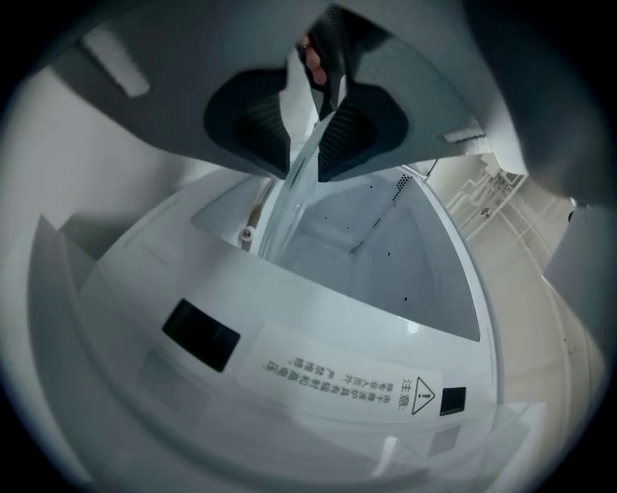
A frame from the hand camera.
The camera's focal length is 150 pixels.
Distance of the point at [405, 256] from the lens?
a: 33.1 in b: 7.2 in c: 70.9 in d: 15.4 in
b: 7.2 in
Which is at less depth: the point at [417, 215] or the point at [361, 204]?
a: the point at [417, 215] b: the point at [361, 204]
a: the point at [417, 215]
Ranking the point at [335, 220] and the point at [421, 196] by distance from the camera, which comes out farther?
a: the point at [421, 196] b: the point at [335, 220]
b: the point at [335, 220]
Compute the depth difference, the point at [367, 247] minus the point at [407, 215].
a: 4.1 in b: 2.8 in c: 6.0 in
c: 6.0 in
